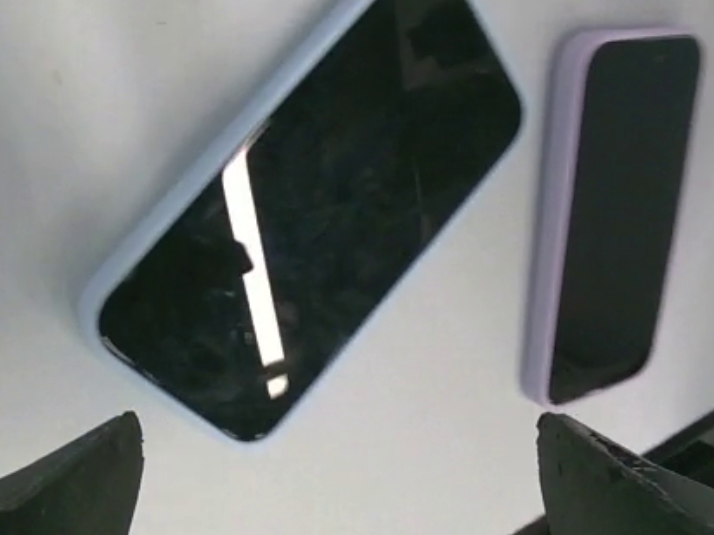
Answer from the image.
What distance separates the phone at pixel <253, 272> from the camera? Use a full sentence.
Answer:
The range from the camera to the phone at pixel <253, 272> is 19.3 cm.
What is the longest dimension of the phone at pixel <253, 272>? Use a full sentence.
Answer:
A ruler laid along the phone at pixel <253, 272> would read about 14.7 cm.
